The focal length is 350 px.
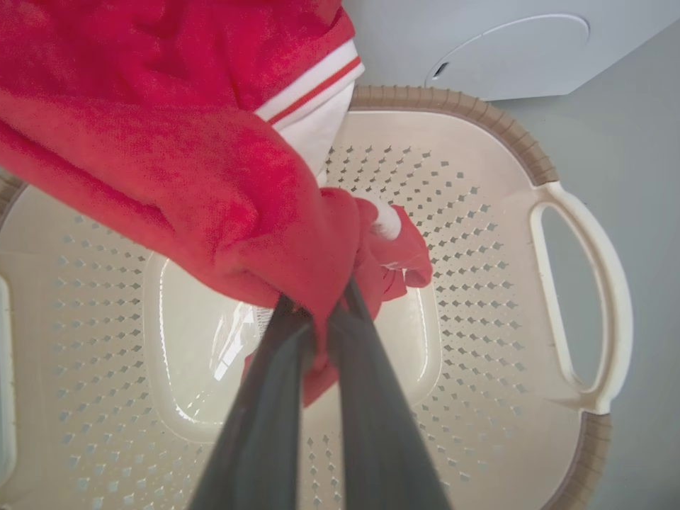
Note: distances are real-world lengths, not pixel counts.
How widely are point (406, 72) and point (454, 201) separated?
0.096m

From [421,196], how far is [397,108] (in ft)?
0.307

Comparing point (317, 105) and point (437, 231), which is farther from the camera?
point (437, 231)

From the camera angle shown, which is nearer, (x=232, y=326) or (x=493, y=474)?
(x=493, y=474)

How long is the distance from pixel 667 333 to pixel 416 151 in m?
0.333

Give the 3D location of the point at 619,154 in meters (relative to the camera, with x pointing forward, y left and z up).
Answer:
(0.355, -0.287, 0.103)

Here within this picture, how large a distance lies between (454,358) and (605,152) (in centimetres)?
27.0

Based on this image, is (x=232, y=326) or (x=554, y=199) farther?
(x=232, y=326)

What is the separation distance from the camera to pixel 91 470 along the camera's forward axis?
192mm

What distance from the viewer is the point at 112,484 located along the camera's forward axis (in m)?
0.199

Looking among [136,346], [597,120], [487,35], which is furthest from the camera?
[597,120]

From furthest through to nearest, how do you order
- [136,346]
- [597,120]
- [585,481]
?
[597,120]
[136,346]
[585,481]

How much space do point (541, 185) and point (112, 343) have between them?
0.292 metres

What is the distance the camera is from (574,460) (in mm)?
167

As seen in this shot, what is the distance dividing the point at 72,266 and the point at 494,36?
297mm

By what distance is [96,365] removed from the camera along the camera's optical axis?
8.79 inches

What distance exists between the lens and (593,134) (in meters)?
0.355

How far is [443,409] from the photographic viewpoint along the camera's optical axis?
0.885 feet

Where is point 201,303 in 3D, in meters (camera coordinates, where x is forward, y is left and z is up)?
(0.295, 0.119, -0.042)

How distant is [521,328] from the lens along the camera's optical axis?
212 millimetres

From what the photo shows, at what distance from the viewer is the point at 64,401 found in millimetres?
191

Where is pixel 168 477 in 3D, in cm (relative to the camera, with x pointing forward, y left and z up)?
(23.0, 11.5, -15.0)

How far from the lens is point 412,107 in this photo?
0.180m
